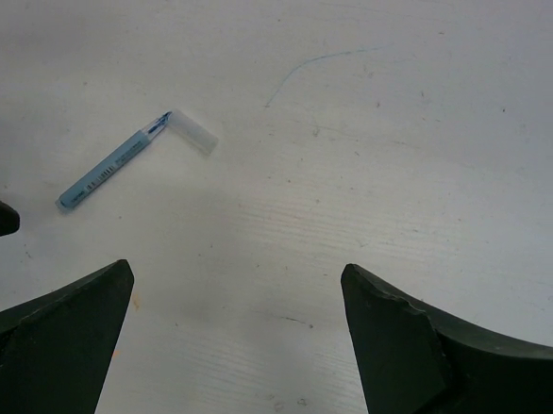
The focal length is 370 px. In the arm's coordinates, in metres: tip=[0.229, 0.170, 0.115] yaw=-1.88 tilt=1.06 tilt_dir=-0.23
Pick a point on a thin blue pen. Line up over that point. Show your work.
Thin blue pen: pixel (82, 189)
Where the gripper would land: (261, 281)
Gap right in the image ~ -0.129 m
Gap up in the image ~ 0.064 m
Image right, in the arm's axes = (cos(yaw), sin(yaw)) = (cos(-1.88), sin(-1.88)) = (-0.304, -0.953)
Image up, in the arm's axes = (-sin(yaw), cos(yaw)) = (0.953, -0.304)
Move = gap right * image right + gap up * image up = -0.129 * (-0.304, -0.953) + 0.064 * (0.953, -0.304) = (0.100, 0.103) m
Goal = tip + move = (0.229, 0.170) + (0.100, 0.103) = (0.329, 0.273) m
Distance to move = sqrt(0.100**2 + 0.103**2) = 0.144 m
Already lined up (within 0.02 m)? 0.144 >= 0.02, so no
